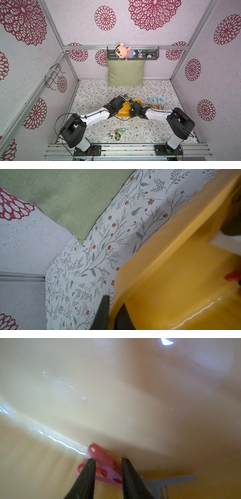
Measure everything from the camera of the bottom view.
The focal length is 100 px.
> Along the line the hand is pointing, how far ahead of the fingertips does the red clothespin @ 102,456 lie (mm)? Number only.
9
> Along the line the hand is pointing, how far ahead of the fingertips does the box @ 59,382 lie (mm)? Number only.
15
> What planar move lines the claw up with the box @ 59,382, no forward motion (mm)? Number only. Use signs: + is left and up.
(39, 70)
